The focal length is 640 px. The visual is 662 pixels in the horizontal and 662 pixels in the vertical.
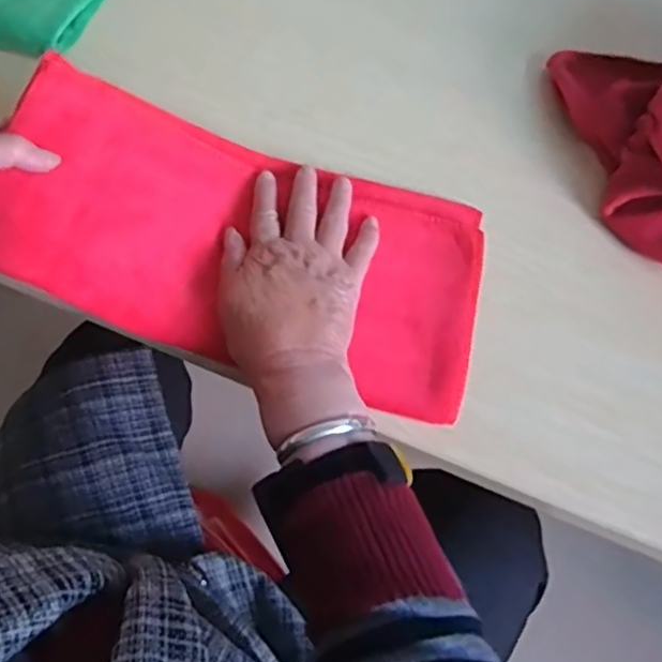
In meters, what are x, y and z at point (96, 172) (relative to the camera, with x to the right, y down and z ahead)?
(-0.153, -0.103, 0.390)

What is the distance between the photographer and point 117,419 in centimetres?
55.7

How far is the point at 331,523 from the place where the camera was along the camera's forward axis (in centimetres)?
31.9

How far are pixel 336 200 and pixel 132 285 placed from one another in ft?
0.508

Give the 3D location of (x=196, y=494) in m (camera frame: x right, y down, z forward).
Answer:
(-0.223, 0.260, 1.048)

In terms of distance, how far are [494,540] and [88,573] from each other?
0.397 m

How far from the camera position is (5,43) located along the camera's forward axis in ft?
1.579

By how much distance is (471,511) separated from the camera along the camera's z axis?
0.568m

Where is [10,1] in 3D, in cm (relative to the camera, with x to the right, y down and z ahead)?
(-27.4, -28.2, 48.7)

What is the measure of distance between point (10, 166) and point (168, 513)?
1.024 feet

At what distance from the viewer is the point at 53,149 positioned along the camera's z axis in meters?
0.377

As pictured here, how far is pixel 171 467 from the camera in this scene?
555 mm

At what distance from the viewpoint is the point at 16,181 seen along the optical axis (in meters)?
0.355

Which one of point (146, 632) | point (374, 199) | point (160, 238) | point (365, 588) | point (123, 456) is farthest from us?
point (123, 456)

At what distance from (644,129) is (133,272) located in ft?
1.283

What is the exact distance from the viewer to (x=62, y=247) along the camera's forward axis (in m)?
0.371

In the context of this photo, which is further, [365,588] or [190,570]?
[190,570]

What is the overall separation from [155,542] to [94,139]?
1.078 ft

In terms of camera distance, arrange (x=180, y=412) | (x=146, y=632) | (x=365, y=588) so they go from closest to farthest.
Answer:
(x=146, y=632) < (x=365, y=588) < (x=180, y=412)

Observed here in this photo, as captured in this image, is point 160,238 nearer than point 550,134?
Yes

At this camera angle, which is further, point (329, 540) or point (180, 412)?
point (180, 412)

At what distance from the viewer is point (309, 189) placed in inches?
17.80

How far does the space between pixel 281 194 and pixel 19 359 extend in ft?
1.321
